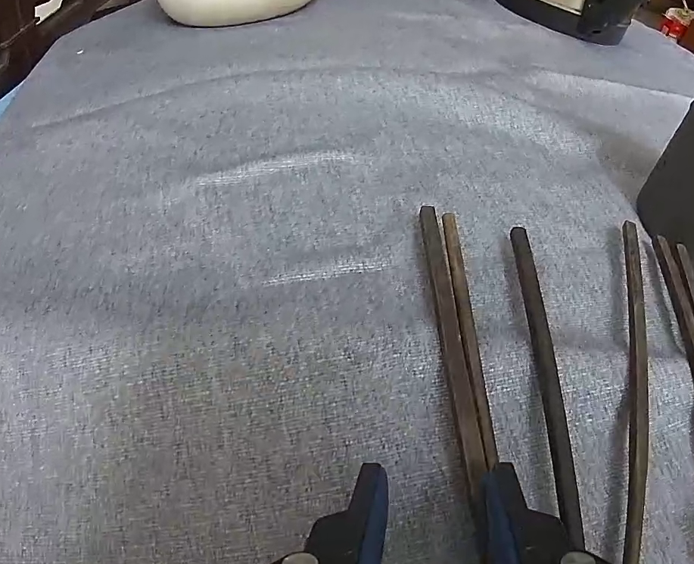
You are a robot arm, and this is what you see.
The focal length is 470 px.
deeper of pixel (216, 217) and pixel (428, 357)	pixel (216, 217)
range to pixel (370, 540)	9 centimetres
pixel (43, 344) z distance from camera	15 centimetres
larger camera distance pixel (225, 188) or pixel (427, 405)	pixel (225, 188)
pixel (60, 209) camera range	20 centimetres
